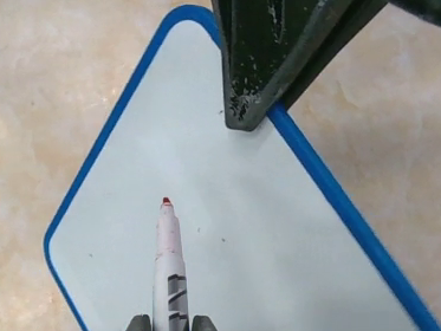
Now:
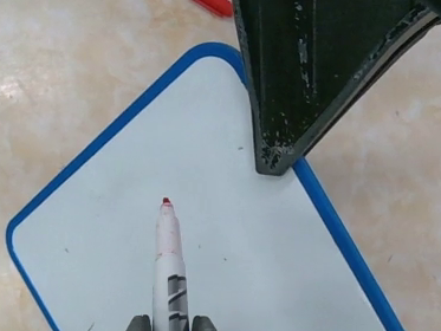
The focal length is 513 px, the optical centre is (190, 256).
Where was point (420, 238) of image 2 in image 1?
out of view
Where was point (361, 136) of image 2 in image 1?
[414, 100]
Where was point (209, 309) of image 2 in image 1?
[217, 307]
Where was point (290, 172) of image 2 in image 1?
moved
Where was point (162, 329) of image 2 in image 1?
on the gripper
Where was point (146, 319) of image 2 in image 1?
on the gripper
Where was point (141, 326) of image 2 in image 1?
on the gripper
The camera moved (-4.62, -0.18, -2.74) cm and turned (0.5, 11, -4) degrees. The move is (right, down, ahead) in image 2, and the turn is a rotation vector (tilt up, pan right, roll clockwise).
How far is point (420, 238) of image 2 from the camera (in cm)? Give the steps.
In image 1: out of view, so can't triangulate
Depth: about 43.7 cm
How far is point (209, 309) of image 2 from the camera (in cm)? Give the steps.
In image 1: (217, 307)
Lens distortion: small
Without the rotation = (217, 307) rotated by (-0.5, -11, 4) degrees = (114, 310)
Shift in x = 114 - 209 = -95 px
Pixels from centre = 114 - 190 = -76 px
Depth = (focal length * move right - pixels from centre * move ahead) / shift = (513 * (-4.62) - (-76) * (-2.74)) / (-95) = (-2370.06 - 208.24) / (-95) = -2578.3 / (-95) = 27.1 cm
